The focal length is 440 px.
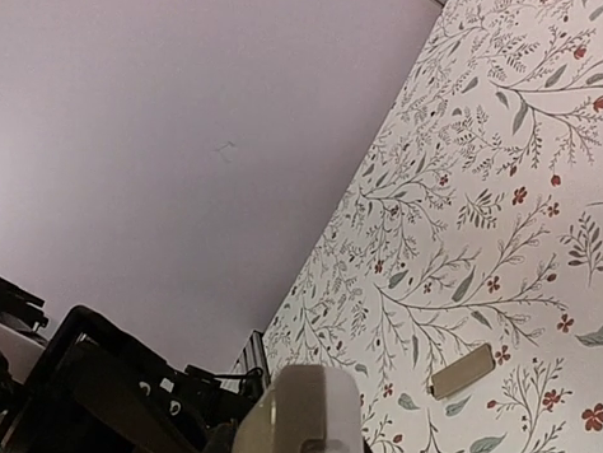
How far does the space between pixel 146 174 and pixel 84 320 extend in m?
0.593

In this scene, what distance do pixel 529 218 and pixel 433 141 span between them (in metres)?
0.228

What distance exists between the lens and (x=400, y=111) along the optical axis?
2.159ft

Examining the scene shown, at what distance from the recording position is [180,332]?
0.791m

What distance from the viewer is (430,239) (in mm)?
433

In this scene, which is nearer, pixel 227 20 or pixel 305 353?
pixel 305 353

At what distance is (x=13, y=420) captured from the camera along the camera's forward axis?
4.95 inches

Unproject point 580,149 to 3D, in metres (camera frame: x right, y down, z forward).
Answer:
(0.217, -0.058, 0.286)

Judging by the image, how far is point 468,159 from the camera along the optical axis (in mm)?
430

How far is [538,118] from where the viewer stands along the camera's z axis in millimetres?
346

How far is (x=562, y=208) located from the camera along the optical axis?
11.21 inches

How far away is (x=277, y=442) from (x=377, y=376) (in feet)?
1.221

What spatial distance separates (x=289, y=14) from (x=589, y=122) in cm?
54.6

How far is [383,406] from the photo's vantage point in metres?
0.374

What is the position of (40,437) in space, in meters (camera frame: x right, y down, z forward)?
(-0.090, 0.074, 0.120)

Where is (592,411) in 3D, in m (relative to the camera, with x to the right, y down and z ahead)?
(0.166, 0.105, 0.194)

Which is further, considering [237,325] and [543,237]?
[237,325]

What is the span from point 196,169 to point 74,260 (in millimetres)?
283

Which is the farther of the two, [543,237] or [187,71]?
[187,71]

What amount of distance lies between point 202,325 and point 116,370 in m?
0.686

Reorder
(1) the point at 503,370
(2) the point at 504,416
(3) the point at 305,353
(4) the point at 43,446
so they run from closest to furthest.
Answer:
(4) the point at 43,446
(2) the point at 504,416
(1) the point at 503,370
(3) the point at 305,353

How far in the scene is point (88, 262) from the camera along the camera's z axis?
0.723 m

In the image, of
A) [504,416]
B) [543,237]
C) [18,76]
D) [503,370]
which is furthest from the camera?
[18,76]
